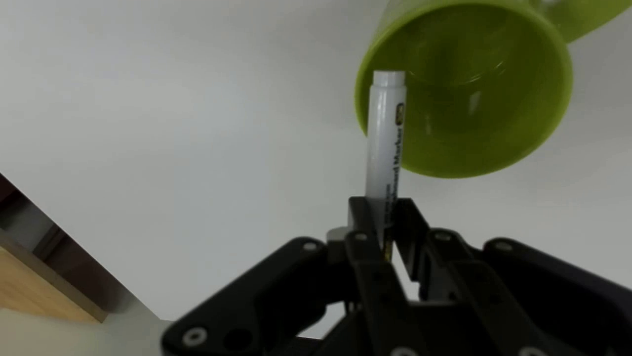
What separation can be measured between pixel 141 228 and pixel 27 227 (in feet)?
3.602

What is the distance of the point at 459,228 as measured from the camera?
0.340 meters

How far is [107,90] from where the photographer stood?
33.9 cm

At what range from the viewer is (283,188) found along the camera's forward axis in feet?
1.204

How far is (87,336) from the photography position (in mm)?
1148

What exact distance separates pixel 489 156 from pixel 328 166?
16.9cm

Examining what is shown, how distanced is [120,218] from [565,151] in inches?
20.43

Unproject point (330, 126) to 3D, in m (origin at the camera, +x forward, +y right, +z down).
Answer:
(0.300, 0.010, -0.044)

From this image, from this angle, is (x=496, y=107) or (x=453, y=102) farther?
(x=453, y=102)

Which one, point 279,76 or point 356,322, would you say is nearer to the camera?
point 356,322

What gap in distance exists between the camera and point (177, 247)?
20.21 inches

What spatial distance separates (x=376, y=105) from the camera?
150mm

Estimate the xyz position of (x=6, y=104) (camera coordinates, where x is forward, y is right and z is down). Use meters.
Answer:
(0.398, -0.342, -0.082)

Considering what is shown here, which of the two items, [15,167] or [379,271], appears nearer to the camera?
[379,271]

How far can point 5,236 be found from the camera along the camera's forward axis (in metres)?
0.933

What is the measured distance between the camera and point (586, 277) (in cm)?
10.4

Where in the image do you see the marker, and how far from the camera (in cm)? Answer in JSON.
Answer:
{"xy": [385, 134], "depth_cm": 15.1}

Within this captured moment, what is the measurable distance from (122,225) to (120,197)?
0.073 m
